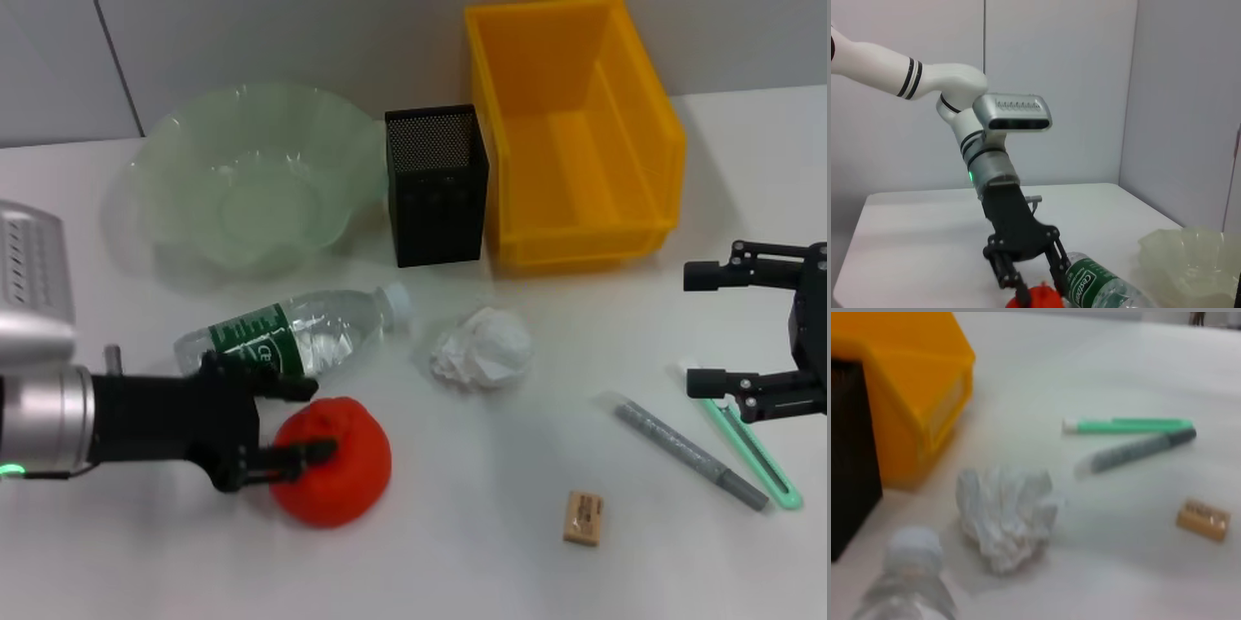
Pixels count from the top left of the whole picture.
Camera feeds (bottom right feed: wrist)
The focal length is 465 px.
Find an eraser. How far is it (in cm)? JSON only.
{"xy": [1203, 519], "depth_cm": 33.4}
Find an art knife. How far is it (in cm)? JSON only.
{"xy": [1127, 425], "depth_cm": 45.0}
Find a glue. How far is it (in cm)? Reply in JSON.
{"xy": [1138, 449], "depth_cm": 41.1}
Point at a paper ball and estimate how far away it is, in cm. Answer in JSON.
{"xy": [1006, 512], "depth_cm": 29.7}
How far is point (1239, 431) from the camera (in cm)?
46.6
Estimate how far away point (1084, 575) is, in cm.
30.0
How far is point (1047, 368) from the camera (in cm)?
58.5
